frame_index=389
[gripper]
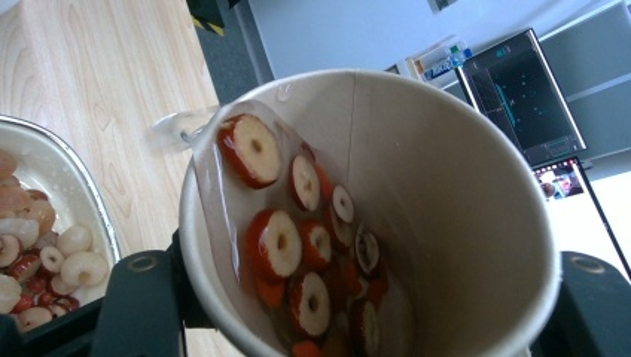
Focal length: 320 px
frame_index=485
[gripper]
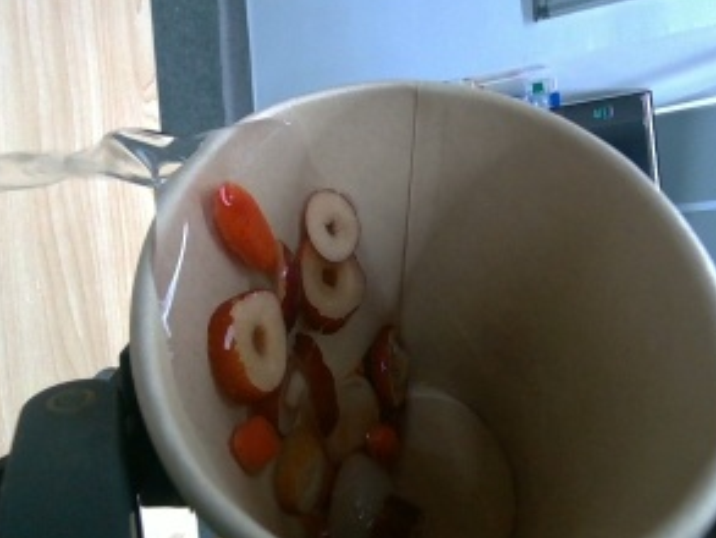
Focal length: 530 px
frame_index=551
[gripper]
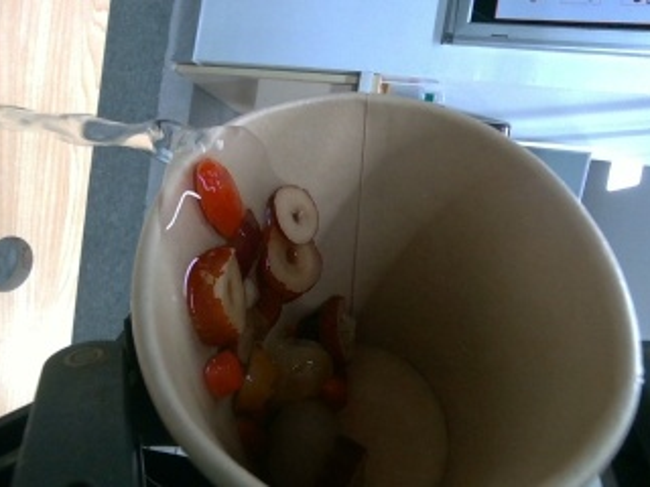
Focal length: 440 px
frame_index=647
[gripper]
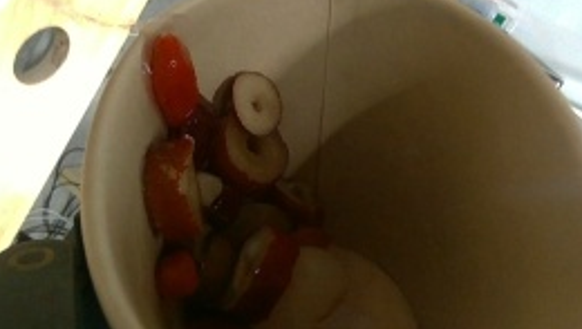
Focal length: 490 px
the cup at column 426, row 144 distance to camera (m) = 0.11
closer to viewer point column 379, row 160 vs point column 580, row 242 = point column 580, row 242
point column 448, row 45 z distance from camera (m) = 0.09
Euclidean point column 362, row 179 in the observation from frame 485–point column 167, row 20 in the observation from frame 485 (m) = 1.50
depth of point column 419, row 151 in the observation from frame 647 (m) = 0.12
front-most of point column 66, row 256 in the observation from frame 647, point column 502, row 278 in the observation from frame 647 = point column 66, row 256 in the observation from frame 647
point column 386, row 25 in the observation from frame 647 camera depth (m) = 0.10
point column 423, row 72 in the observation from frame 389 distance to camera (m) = 1.42
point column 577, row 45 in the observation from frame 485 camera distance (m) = 1.27
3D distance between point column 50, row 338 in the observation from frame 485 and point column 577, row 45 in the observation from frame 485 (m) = 1.31
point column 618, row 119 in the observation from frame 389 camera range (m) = 1.57
